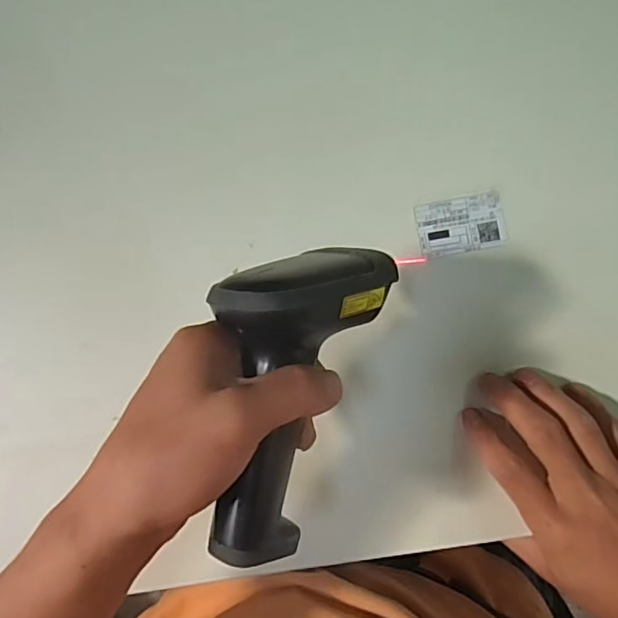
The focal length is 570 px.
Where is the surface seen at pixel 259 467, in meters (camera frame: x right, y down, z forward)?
(-0.023, 0.075, 0.270)

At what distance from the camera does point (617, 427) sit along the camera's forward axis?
35.2 centimetres

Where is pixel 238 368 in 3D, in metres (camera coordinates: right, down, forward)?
(-0.034, 0.029, 0.271)

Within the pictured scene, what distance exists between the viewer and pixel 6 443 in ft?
1.33

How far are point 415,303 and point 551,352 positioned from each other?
3.88 inches

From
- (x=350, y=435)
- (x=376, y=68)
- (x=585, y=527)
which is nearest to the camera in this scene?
(x=585, y=527)

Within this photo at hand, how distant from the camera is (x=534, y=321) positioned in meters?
0.38

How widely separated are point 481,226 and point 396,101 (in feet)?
0.93

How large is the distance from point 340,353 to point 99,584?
0.20 meters

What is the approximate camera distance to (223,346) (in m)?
0.27

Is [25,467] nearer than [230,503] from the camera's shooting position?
No

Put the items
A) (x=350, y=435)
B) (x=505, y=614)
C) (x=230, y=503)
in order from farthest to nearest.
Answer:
(x=505, y=614) → (x=350, y=435) → (x=230, y=503)

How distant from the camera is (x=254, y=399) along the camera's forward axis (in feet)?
0.79

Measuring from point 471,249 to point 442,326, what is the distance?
0.06 metres

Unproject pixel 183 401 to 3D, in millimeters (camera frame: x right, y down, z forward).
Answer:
(-53, 39, 241)

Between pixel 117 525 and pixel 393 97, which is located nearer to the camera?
pixel 117 525

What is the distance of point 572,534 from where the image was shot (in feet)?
1.09

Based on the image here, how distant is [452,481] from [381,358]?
93 millimetres

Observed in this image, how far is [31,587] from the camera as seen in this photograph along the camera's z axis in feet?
0.76

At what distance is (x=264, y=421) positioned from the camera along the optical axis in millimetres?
242

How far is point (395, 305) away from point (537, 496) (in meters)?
0.15

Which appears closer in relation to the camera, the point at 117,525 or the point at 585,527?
the point at 117,525

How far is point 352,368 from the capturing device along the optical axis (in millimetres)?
389
